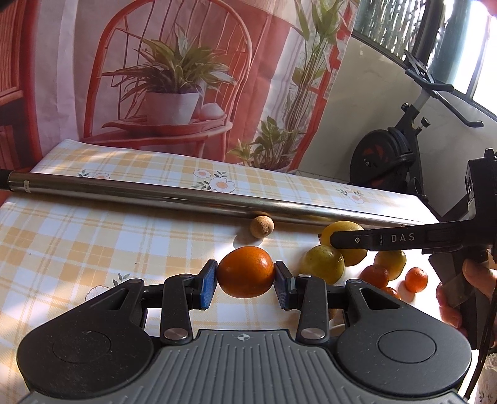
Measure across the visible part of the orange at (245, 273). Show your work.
True size ≈ 3.1 cm
Opposite edges: (240, 247), (250, 297)
Size in pixels = √((250 − 240)² + (297 − 247)²) = 51 px
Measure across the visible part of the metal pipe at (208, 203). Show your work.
True size ≈ 2.5 cm
Opposite edges: (208, 213), (210, 192)
Size in pixels = √((210 − 208)² + (213 − 192)²) = 21 px
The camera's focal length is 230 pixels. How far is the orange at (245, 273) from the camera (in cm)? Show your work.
Depth = focal length × true size ÷ size in pixels = 230 × 3.1 ÷ 51 = 14.0 cm
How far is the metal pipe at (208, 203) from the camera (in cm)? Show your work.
Depth = focal length × true size ÷ size in pixels = 230 × 2.5 ÷ 21 = 27.4 cm
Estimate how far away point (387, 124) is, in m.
1.30
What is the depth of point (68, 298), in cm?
15.0
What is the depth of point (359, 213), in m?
0.32
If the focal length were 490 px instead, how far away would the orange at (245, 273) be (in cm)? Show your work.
Depth = focal length × true size ÷ size in pixels = 490 × 3.1 ÷ 51 = 29.8 cm
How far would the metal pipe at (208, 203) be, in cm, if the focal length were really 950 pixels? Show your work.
Depth = focal length × true size ÷ size in pixels = 950 × 2.5 ÷ 21 = 113.1 cm
